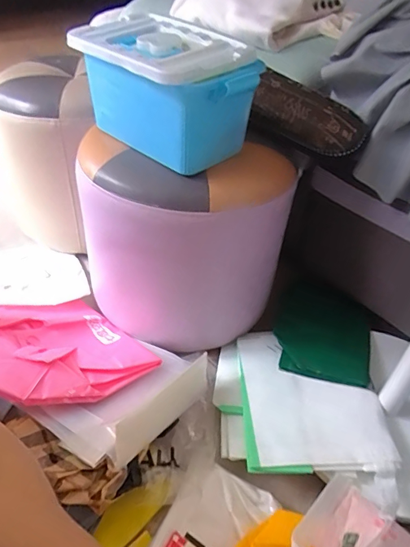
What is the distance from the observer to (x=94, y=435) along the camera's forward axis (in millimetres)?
574

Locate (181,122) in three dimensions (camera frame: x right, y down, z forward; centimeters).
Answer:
(-3.0, -19.1, 54.0)

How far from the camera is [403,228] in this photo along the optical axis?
0.69m

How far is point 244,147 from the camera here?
68.1 cm

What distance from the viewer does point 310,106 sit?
0.65 meters

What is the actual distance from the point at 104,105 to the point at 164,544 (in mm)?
614

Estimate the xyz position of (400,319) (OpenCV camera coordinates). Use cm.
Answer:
(36.2, 8.5, 78.9)

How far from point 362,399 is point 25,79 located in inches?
35.83

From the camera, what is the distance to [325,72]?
26.17 inches

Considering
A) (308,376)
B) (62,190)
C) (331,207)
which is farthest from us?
(62,190)

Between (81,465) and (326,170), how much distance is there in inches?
24.53

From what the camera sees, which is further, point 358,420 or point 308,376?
point 308,376

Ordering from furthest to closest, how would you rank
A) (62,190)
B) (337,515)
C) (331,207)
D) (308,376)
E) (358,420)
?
(62,190) → (331,207) → (308,376) → (358,420) → (337,515)

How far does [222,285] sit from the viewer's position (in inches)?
26.59

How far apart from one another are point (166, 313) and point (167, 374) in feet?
0.34

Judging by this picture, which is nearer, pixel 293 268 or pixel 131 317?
pixel 131 317

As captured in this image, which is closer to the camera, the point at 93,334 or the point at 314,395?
the point at 314,395

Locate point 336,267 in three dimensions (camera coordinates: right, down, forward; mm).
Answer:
(266, -12, 865)

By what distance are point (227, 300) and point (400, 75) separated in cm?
40.7

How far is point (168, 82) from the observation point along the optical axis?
49.9 centimetres

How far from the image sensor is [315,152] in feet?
2.13

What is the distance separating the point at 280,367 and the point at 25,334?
17.13 inches

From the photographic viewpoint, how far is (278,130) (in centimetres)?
67.6
